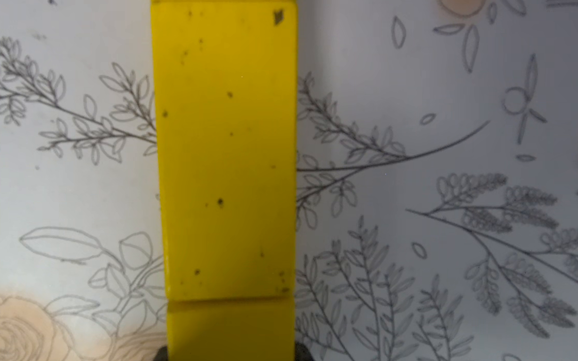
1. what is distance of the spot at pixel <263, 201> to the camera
Close to 3.0 in.
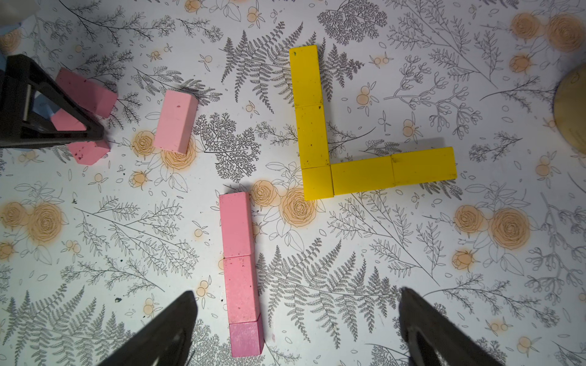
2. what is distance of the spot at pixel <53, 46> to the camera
Close to 9.9 in.
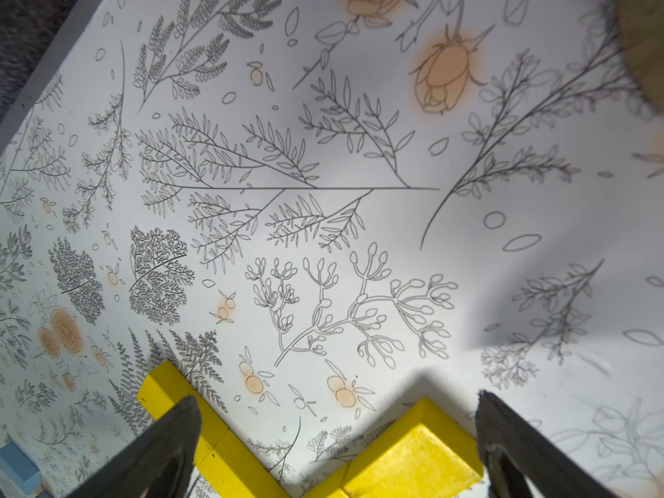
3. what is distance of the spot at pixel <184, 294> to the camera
Close to 6.8 in.
